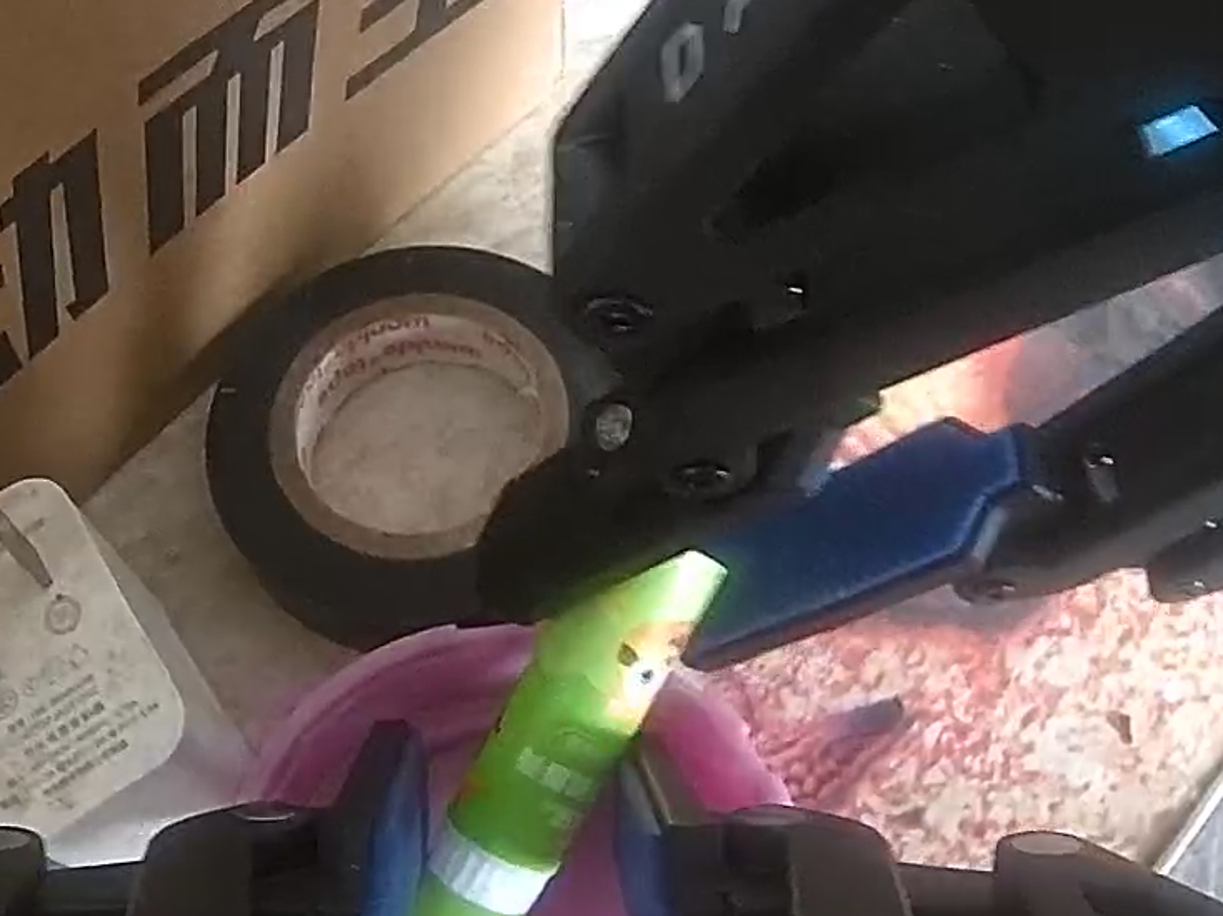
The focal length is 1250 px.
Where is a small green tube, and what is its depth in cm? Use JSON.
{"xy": [604, 658], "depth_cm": 12.9}
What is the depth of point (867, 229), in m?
0.083
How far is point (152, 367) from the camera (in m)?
0.184
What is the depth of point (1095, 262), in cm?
8.2
